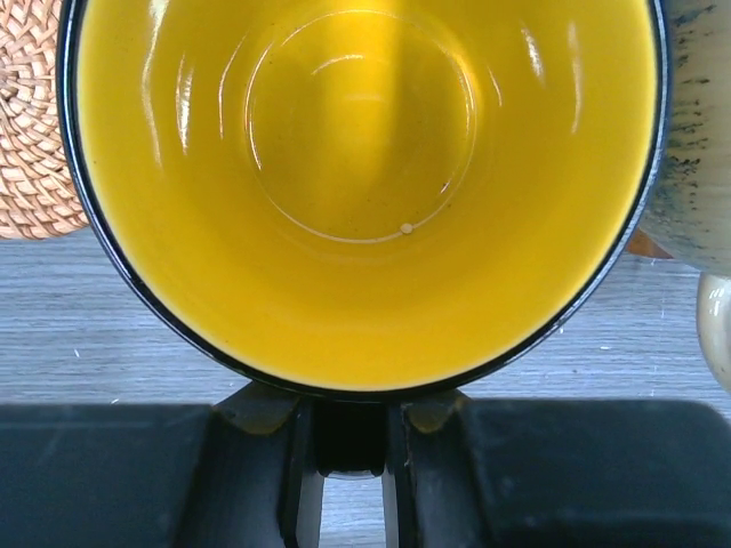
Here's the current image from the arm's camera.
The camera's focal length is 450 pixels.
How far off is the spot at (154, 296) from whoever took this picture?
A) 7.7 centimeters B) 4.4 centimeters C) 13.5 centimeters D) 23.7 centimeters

A) 7.7 centimeters

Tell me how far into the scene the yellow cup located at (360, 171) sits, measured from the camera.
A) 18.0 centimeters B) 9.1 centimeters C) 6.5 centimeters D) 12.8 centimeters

D) 12.8 centimeters

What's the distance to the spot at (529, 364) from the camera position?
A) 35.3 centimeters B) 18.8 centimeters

B) 18.8 centimeters

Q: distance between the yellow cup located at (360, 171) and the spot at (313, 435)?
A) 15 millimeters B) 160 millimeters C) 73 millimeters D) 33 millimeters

C) 73 millimeters

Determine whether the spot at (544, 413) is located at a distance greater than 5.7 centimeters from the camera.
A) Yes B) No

B) No

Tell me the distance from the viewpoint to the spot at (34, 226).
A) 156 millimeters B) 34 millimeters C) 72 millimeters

A) 156 millimeters

